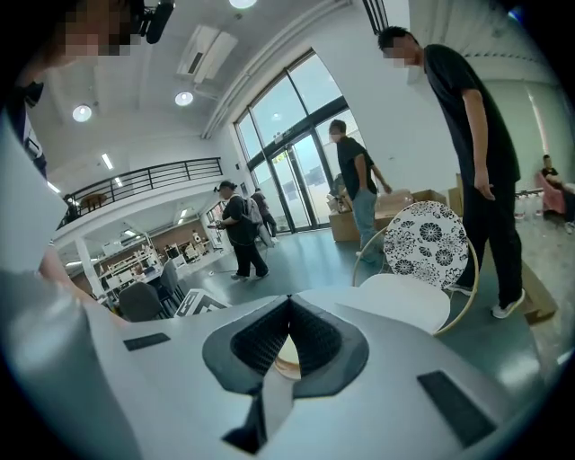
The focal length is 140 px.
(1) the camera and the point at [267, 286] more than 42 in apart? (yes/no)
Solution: yes
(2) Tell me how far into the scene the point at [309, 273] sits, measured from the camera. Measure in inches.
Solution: 70.1 in, roughly.
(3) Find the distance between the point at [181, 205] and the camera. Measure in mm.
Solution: Close to 4574 mm.
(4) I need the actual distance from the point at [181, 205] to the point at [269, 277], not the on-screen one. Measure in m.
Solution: Looks like 5.024 m.
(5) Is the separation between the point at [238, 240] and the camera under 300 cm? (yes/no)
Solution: yes
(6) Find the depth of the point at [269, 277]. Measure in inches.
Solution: Roughly 81.4 in.
